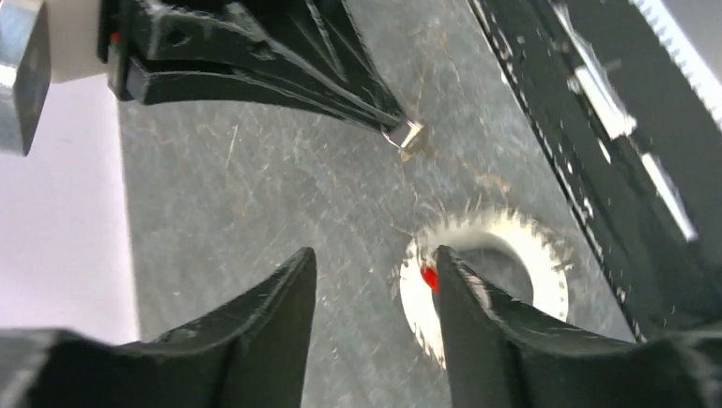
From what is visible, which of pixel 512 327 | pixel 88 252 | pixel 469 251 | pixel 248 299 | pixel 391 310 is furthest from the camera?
pixel 88 252

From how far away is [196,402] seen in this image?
55 mm

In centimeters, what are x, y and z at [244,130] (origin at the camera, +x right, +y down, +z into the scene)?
(-17.1, -10.8, 61.0)

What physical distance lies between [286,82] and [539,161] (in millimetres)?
262

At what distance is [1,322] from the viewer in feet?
1.995

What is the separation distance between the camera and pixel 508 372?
0.214ft

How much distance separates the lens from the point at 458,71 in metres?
0.417

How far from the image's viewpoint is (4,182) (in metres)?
0.685

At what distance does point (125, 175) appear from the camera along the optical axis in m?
0.807

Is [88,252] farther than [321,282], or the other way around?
[88,252]

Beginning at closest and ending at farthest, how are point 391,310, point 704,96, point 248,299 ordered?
point 248,299 < point 704,96 < point 391,310

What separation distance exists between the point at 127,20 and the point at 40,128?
2.625 feet

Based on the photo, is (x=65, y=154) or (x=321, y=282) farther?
(x=65, y=154)

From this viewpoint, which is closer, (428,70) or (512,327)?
(512,327)

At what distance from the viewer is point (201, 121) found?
26.74 inches

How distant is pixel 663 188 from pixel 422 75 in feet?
0.833

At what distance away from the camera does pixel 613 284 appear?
313 millimetres

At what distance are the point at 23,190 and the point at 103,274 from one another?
0.186 metres

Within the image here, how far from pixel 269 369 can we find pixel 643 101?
1.171 feet

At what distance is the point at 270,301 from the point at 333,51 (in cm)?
14.0

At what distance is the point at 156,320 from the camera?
0.682 metres

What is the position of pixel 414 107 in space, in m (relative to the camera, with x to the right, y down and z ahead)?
(0.059, -0.106, 0.443)

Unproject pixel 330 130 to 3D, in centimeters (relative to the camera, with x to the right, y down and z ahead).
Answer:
(-3.8, -9.2, 51.2)
